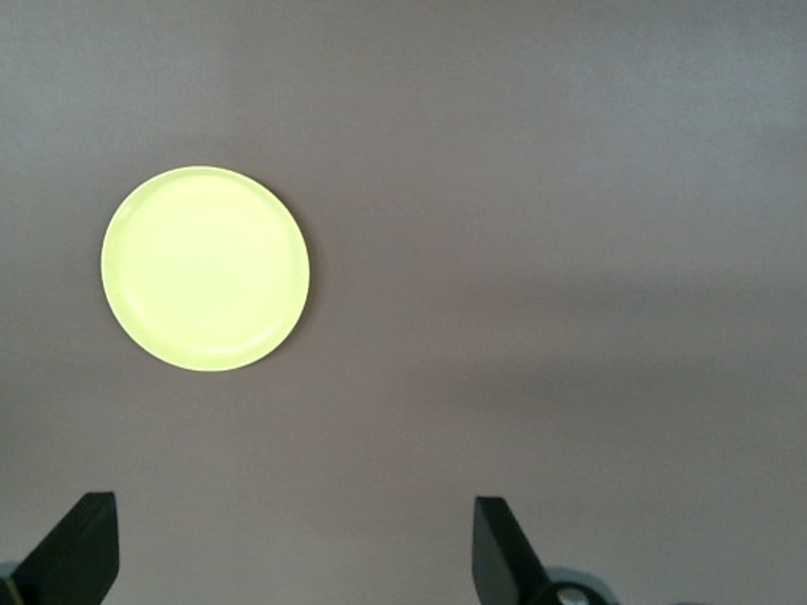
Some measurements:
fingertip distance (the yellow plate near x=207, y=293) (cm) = 41.0
